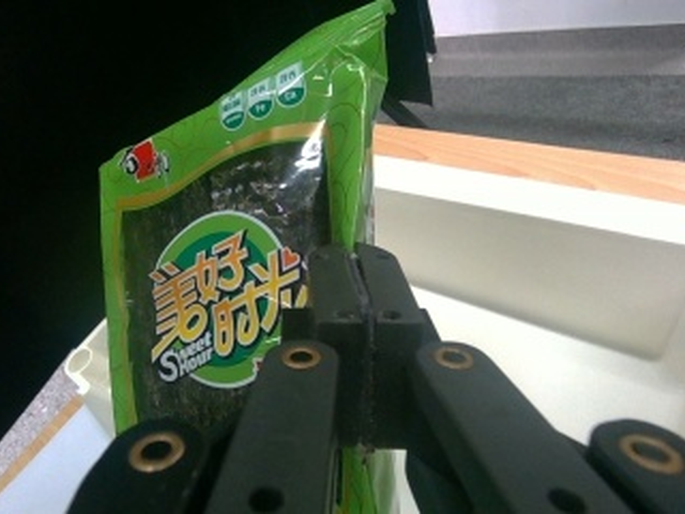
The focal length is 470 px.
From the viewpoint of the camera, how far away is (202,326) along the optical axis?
0.442 ft

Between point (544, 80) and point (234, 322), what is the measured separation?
1.584 metres

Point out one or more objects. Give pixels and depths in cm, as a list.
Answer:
- glossy green seaweed snack packet (225, 290): 13.2 cm

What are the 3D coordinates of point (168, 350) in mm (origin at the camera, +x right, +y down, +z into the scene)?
(-55, 29, 142)

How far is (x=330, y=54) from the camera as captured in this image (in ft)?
0.396

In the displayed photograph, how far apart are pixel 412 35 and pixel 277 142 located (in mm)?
1229

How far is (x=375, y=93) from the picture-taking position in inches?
4.74

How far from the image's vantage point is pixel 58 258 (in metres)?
0.992

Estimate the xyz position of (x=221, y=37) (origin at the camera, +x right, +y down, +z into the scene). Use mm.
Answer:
(-308, -558, 1158)

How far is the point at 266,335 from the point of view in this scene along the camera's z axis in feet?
0.397

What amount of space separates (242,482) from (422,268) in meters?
0.267

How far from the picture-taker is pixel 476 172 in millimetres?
381

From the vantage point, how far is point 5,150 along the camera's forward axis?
85.7 cm

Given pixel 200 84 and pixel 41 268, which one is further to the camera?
pixel 200 84

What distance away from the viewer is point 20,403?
102.5 cm

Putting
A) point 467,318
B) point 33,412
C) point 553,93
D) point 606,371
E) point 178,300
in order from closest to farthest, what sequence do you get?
point 178,300
point 606,371
point 467,318
point 33,412
point 553,93

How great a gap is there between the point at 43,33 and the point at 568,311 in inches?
40.12

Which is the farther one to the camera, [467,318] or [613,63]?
[613,63]
